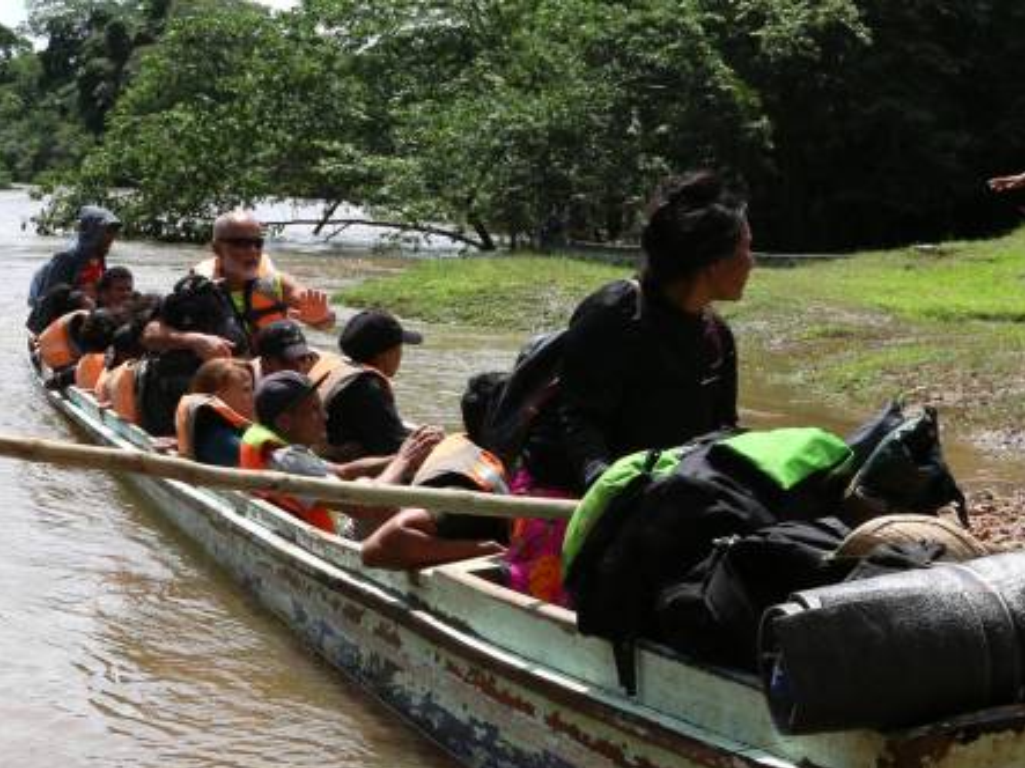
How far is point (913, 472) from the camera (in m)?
3.744
